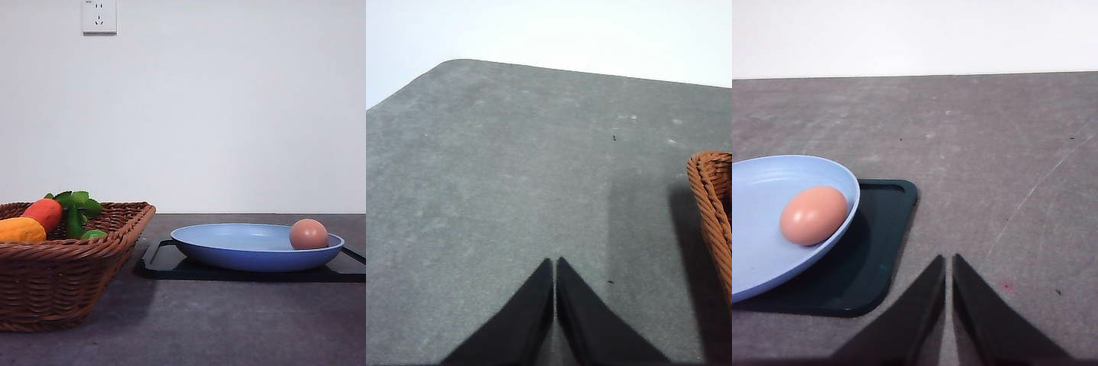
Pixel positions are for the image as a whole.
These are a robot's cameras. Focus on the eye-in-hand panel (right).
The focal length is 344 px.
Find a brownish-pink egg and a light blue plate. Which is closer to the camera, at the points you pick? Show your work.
Brownish-pink egg: pixel (814, 214), depth ≈ 27.6 cm
Light blue plate: pixel (742, 229), depth ≈ 31.8 cm
Compare the depths: 27.6 < 31.8
Answer: brownish-pink egg
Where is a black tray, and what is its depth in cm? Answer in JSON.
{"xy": [875, 251], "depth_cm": 28.9}
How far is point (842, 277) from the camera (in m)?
0.268
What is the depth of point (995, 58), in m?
0.678
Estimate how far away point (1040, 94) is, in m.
0.592
